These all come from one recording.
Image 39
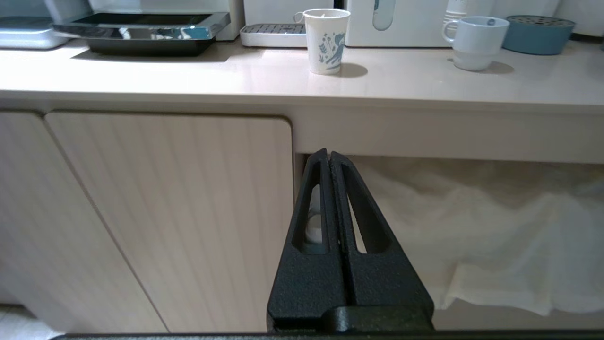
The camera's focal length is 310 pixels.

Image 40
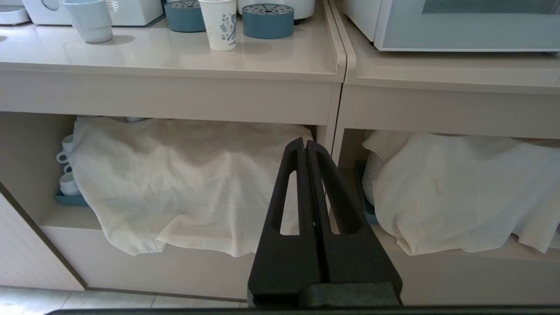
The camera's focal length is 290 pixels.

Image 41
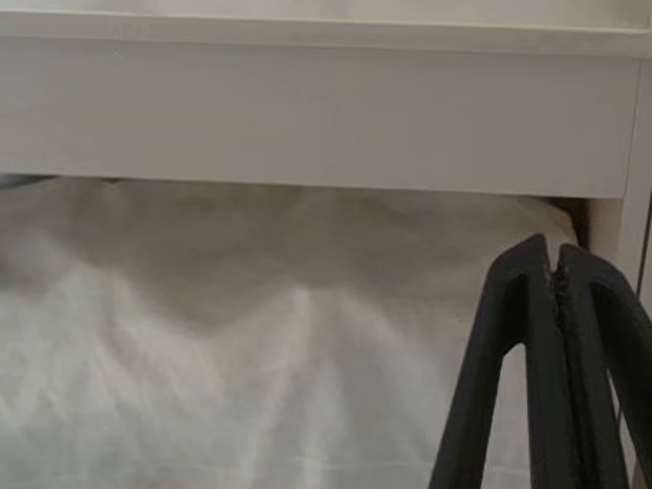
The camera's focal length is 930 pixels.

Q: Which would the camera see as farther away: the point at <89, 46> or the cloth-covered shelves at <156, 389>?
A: cloth-covered shelves at <156, 389>
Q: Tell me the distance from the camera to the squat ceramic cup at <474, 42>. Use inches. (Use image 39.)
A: 20
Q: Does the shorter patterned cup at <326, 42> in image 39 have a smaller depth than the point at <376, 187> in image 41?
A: Yep.
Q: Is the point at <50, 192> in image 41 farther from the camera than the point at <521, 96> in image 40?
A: Yep.
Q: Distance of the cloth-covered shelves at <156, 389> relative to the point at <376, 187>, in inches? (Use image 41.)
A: 13
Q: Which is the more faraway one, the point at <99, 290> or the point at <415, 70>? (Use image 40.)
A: point at <99, 290>
